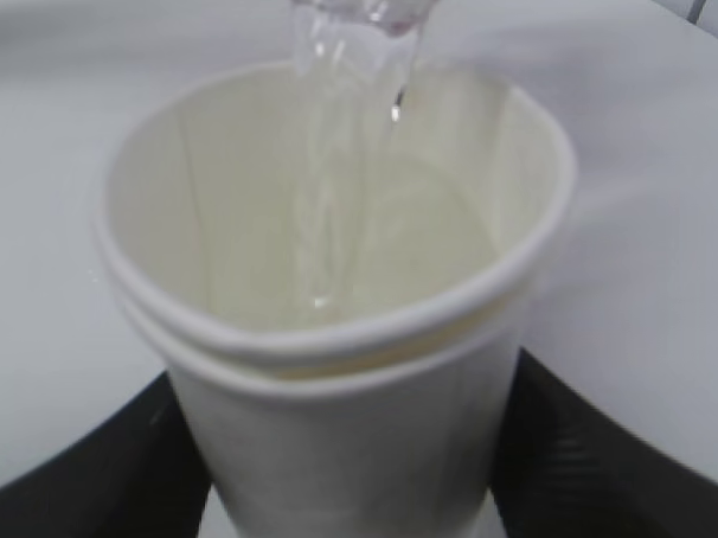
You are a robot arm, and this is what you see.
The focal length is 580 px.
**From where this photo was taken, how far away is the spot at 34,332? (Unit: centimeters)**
about 19.6 centimeters

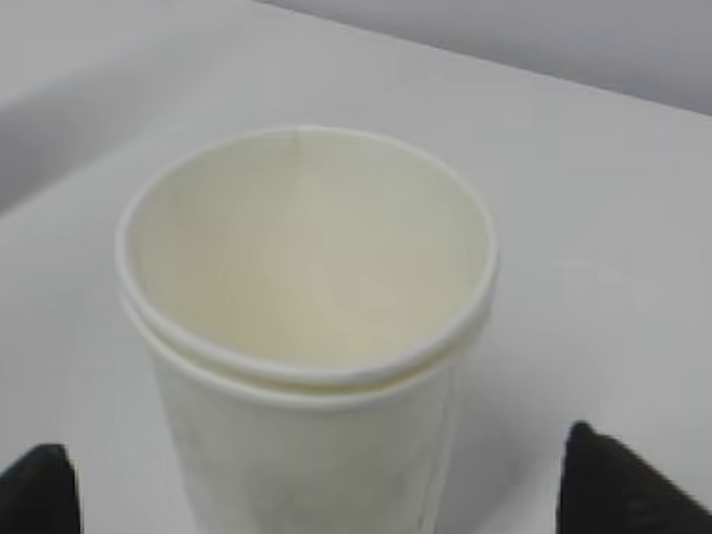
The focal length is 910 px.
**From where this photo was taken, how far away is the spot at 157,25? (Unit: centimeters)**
about 47.4 centimeters

